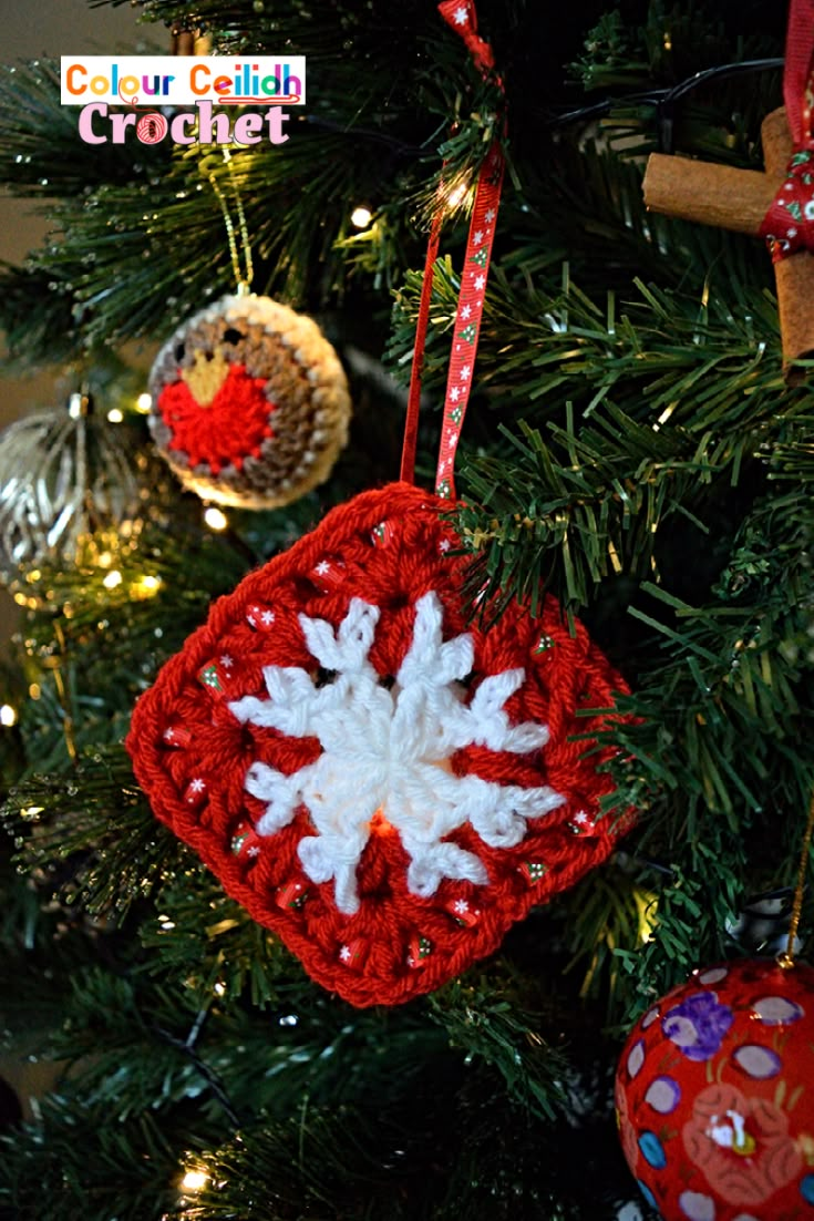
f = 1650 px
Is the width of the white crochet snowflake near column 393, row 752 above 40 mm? yes
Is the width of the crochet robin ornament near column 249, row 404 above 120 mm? no
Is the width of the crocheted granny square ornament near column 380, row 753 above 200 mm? no
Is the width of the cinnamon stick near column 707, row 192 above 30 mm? no
